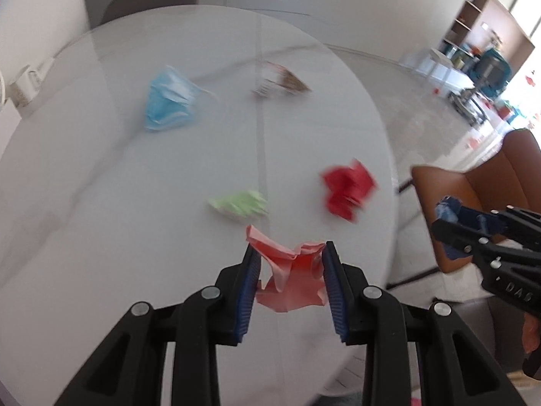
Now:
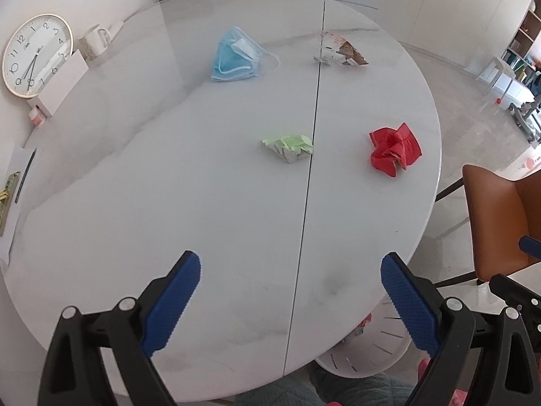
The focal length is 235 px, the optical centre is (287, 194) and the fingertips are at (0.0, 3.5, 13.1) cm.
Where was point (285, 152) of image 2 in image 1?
[238, 217]
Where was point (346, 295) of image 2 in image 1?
[324, 344]
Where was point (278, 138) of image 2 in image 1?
[227, 199]
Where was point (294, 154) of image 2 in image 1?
[247, 218]
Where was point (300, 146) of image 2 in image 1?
[252, 207]
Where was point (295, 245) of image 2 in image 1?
[266, 312]
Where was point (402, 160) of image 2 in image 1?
[359, 203]
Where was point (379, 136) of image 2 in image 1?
[334, 180]
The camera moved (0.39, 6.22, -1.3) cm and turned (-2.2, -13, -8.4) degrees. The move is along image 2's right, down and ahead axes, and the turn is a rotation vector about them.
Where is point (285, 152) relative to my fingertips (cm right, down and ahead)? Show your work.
Match in image 1: (238, 217)
Lens distortion: small
Without the rotation = (238, 217) rotated by (2.2, 13, 8.4) degrees = (290, 204)
Parallax in y = 204 - 152 = 52 px
Pixels from centre = 204 - 194 = 10 px
Depth = (focal length * move down - pixels from centre * move ahead) / parallax = (235 * 6.22 - 10 * (-1.3)) / 52 = (1461.7 - (-13)) / 52 = 1474.7 / 52 = 28.4 cm
Right of the camera = (x - centre x) * depth / focal length = (285 - 287) * 28.4 / 235 = -0.2 cm
Down from the camera = (y - centre y) * depth / focal length = (152 - 194) * 28.4 / 235 = -5.1 cm
Offset = (right, down, depth) - fingertips = (-0.2, -5.1, 28.4) - (0.0, 3.5, 13.1) = (-0.2, -8.6, 15.3) cm
Between the fingers? no
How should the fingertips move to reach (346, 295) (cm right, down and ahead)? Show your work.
Match in image 1: (324, 344)
Lens distortion: too large to triangulate
Depth: about 23.7 cm
Right of the camera: about 6.5 cm
Down from the camera: about 11.1 cm
Offset = (right, down, depth) - fingertips = (6.5, 11.1, 23.7) - (0.0, 3.5, 13.1) = (6.5, 7.6, 10.6) cm
Between the fingers? no
